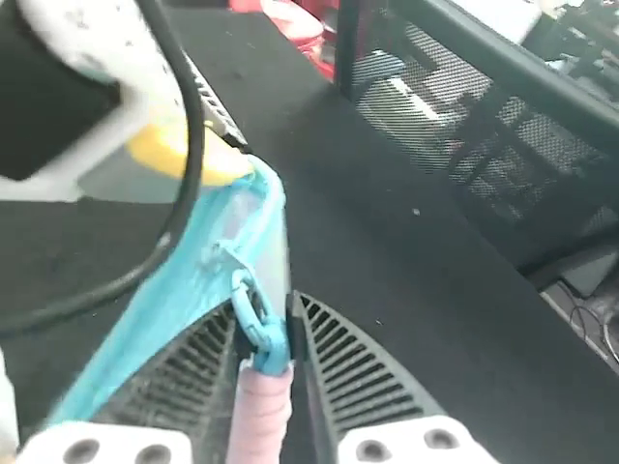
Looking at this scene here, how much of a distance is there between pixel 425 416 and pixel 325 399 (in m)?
0.02

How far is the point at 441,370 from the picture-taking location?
1.289 ft

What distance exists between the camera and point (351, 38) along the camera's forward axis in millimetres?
556

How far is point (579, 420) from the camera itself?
0.40 m

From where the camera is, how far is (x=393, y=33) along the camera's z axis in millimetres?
514

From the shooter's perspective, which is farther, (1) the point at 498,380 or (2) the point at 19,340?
(1) the point at 498,380

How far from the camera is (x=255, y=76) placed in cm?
58.6

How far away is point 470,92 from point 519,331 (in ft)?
0.86

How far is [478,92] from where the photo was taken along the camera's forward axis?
19.22 inches

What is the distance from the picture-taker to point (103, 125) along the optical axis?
11.0 cm

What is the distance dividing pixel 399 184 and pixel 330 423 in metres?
0.47

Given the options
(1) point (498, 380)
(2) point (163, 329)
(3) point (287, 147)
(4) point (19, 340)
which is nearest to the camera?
(2) point (163, 329)

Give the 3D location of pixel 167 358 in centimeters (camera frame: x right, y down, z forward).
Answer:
(-3.1, 3.0, 10.1)

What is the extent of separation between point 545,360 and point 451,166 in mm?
253

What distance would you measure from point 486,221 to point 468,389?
0.836ft

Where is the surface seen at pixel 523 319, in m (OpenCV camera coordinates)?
(0.227, 0.097, 0.456)

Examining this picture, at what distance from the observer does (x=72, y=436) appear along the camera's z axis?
0.07 meters

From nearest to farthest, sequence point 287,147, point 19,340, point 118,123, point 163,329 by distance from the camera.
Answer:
point 118,123 → point 163,329 → point 19,340 → point 287,147

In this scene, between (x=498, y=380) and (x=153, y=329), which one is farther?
(x=498, y=380)

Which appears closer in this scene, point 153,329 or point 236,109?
point 153,329

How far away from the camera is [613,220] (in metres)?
0.47

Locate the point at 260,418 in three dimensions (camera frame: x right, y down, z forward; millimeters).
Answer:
(-13, 58, 133)

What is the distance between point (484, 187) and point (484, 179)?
0.01 metres
